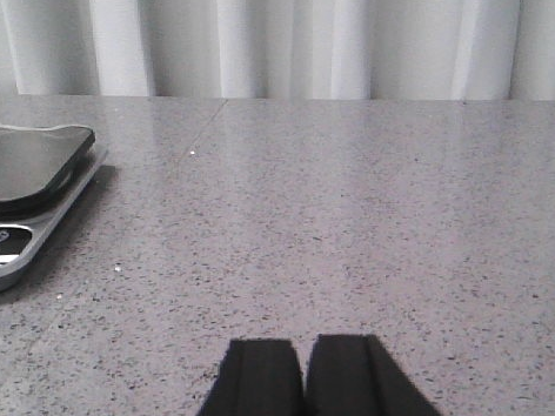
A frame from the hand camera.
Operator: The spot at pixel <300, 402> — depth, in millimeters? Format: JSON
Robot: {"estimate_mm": 89}
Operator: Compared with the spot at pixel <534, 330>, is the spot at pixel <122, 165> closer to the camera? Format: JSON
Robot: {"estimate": false}
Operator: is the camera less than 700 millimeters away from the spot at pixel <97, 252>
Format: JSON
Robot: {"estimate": true}
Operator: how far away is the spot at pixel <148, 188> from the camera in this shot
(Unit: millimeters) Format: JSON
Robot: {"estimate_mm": 446}
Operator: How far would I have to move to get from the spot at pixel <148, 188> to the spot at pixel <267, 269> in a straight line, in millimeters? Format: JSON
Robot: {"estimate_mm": 152}
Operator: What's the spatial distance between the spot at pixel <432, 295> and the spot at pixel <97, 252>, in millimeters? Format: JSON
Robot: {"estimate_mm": 199}
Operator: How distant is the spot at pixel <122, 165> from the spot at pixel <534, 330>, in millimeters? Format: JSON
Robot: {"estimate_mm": 343}
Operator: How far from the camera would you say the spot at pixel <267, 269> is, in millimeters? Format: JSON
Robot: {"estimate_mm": 336}
